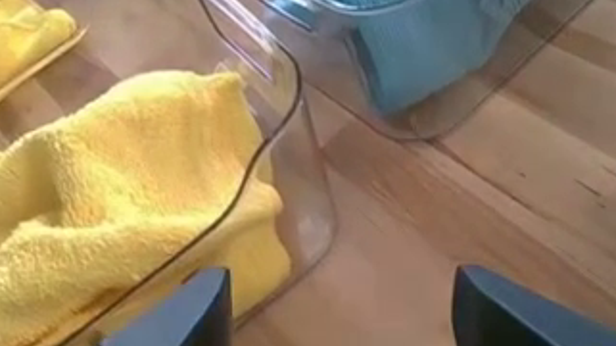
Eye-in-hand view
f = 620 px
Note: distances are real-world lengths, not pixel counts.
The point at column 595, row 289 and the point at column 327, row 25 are seventeen centimetres apart.
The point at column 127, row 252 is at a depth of twenty-four centimetres.
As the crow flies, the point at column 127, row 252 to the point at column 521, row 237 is eighteen centimetres.
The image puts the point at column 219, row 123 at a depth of thirty centimetres.
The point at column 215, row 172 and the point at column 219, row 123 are three centimetres apart.
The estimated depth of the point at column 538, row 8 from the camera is thirty-seven centimetres.
